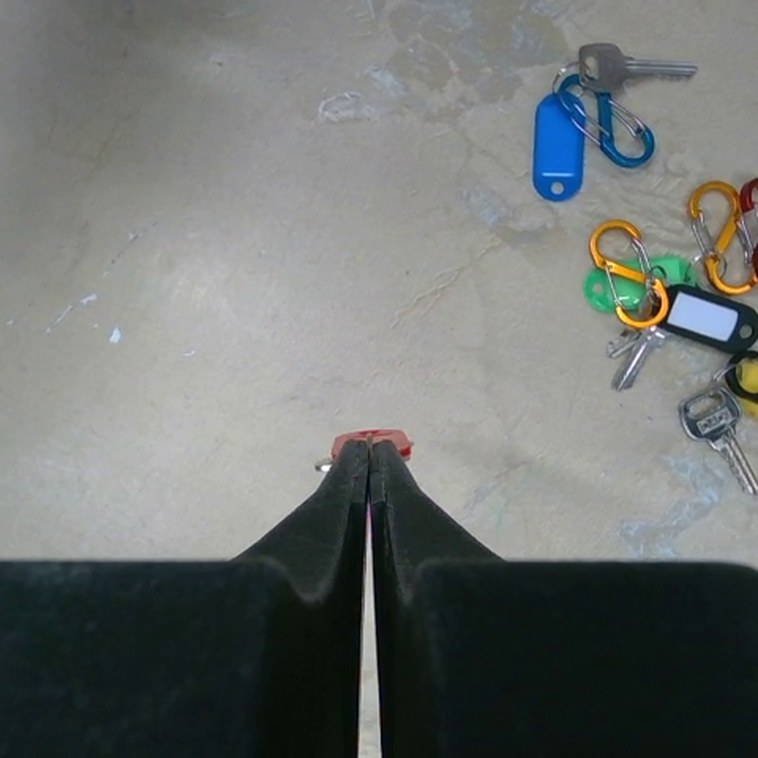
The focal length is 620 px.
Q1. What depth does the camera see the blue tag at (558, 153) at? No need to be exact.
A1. 28 centimetres

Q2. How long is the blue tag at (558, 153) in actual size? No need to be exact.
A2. 5 centimetres

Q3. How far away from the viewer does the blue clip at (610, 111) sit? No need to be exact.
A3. 27 centimetres

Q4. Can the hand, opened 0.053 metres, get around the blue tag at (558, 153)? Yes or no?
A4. Yes

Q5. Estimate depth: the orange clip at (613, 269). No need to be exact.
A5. 27 centimetres

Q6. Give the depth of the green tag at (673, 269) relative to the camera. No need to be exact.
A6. 28 centimetres

